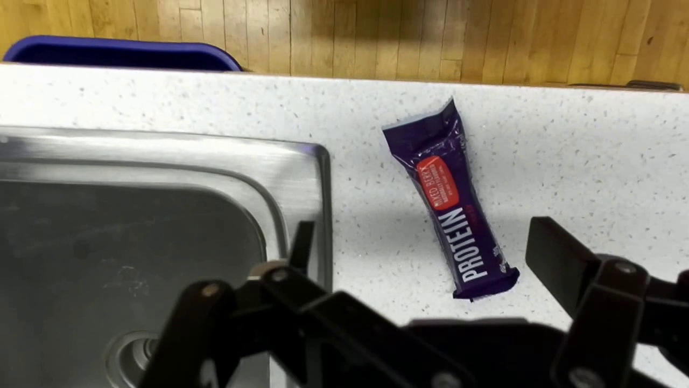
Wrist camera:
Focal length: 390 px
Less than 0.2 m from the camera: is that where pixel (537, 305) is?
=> No.
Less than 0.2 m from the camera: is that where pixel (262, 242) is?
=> No.
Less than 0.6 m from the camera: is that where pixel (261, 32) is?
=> No.
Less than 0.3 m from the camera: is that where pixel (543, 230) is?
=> Yes.
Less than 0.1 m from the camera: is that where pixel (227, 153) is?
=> No.
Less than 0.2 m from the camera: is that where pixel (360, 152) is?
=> No.
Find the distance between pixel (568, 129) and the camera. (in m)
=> 0.270 m.
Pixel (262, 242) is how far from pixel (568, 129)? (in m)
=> 0.231 m.
